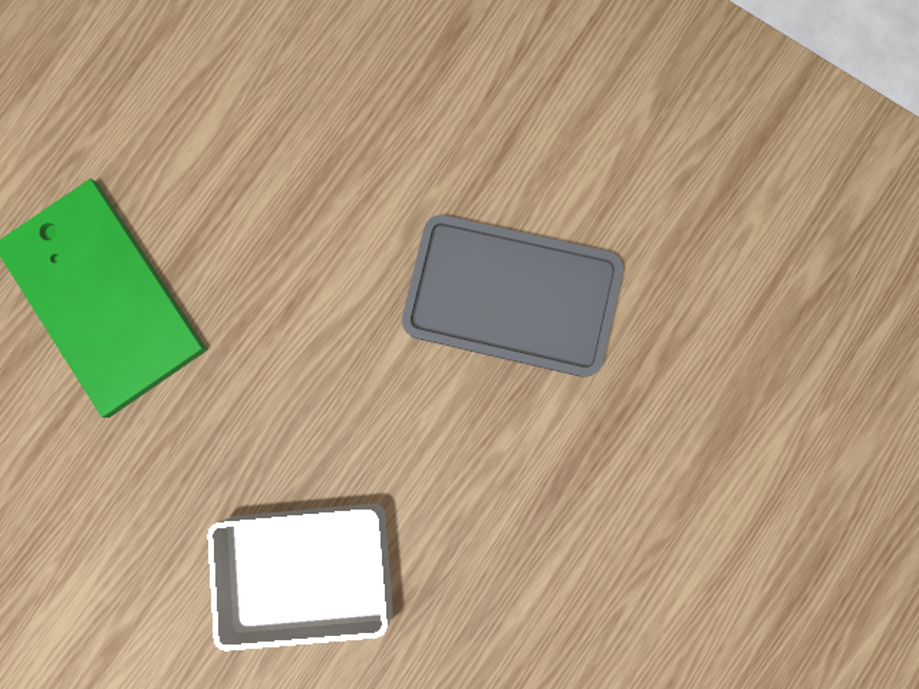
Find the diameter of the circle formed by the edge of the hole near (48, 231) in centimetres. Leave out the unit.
1.6
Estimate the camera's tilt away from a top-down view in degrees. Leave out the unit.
6
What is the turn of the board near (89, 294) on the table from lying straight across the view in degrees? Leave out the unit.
55
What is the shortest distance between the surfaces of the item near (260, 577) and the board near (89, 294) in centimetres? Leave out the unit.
13.5
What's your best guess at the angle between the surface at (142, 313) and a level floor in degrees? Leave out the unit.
0
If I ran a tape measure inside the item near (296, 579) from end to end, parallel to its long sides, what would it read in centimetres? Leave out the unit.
13.4
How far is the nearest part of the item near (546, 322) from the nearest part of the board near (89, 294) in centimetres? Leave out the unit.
17.7
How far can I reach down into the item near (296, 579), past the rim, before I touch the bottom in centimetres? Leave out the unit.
3.3
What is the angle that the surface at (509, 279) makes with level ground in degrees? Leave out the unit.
0
